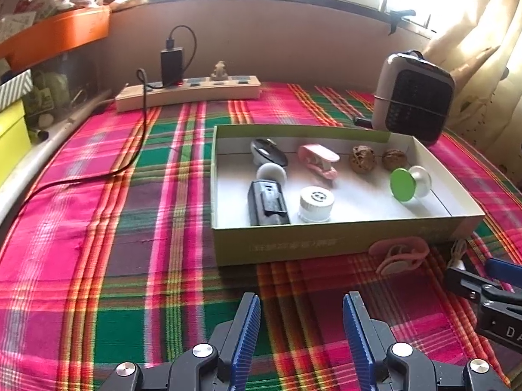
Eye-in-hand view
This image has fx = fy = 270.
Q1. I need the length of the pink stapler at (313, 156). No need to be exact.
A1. 4cm

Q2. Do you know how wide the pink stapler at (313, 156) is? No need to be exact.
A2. 3cm

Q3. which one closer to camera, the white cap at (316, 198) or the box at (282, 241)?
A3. The box

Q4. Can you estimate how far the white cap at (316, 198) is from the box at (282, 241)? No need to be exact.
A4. 5cm

